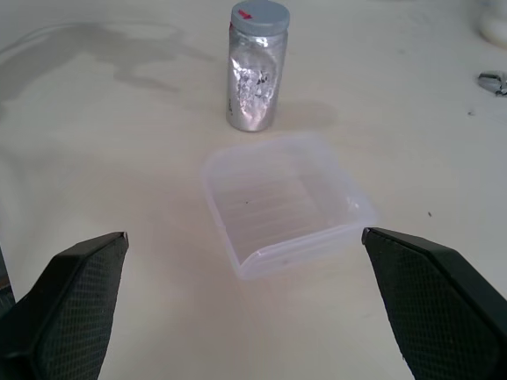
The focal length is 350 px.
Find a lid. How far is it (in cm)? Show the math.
Pixel: (259, 17)
Edges: (231, 17), (289, 17)
Apparent size = 289 − 231 = 58 px
Actual size ≈ 4.8 cm
Distance from the camera = focal length × actual size ÷ apparent size = 350 × 4.8 ÷ 58 = 29.0 cm
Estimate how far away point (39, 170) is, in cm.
31.5
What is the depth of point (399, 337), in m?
0.084
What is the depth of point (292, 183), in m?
0.310
